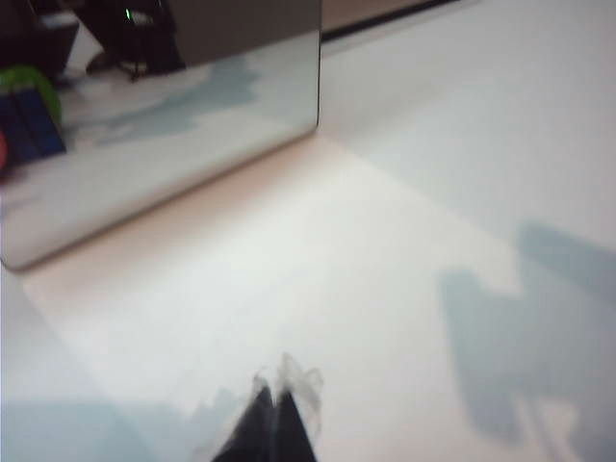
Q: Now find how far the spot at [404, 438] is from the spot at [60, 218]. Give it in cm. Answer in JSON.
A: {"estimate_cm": 17.8}
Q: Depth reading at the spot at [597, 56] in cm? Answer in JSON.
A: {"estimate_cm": 48.8}
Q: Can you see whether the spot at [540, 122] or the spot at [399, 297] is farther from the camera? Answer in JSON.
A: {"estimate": "spot at [540, 122]"}
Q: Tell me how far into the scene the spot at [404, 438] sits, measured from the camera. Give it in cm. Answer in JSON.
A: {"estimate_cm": 18.6}
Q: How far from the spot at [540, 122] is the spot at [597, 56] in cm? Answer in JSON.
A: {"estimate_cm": 19.9}
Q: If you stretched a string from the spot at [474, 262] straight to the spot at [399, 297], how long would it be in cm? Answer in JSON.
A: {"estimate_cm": 5.9}
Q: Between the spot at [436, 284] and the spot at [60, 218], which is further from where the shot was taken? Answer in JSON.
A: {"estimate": "spot at [436, 284]"}
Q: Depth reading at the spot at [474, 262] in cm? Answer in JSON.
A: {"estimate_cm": 25.8}
